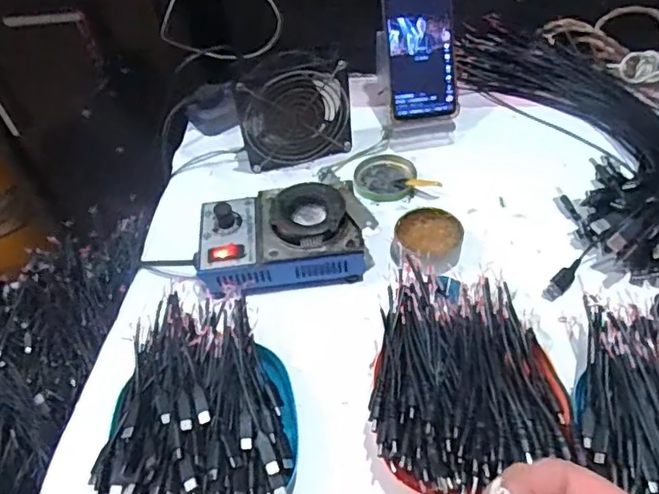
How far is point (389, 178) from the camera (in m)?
0.634
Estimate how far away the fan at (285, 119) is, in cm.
63.8
